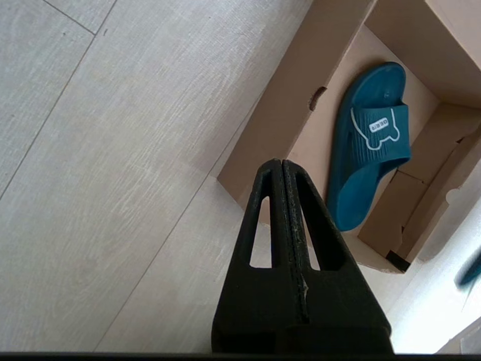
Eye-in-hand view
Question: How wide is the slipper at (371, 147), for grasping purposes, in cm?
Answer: 11.8cm

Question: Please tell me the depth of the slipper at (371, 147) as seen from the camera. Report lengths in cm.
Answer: 48.3cm

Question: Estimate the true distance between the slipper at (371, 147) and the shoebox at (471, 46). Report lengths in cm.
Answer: 18.2cm

